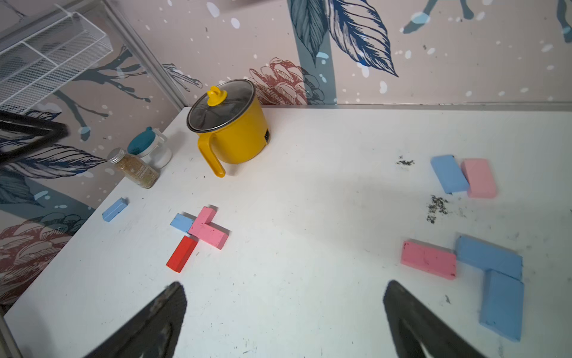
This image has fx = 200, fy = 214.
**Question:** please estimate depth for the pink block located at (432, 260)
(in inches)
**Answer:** 10.6 inches

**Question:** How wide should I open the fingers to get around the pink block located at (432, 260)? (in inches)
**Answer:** 1.2 inches

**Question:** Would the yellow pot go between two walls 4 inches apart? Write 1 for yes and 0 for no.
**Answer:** 0

